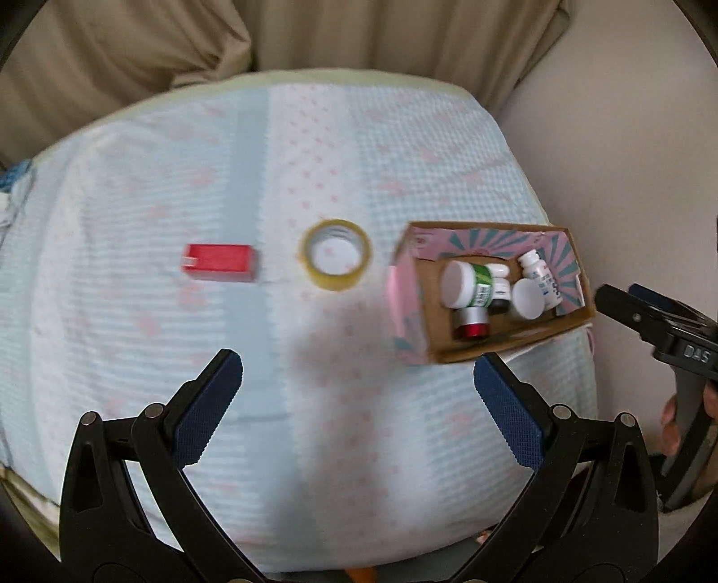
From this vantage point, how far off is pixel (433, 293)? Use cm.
40.2cm
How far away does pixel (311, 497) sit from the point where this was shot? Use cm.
27.3cm
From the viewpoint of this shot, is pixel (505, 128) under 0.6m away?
no
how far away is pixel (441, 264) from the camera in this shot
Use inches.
16.5in
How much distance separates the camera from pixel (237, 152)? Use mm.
444mm
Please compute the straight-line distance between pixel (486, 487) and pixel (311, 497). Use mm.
260mm
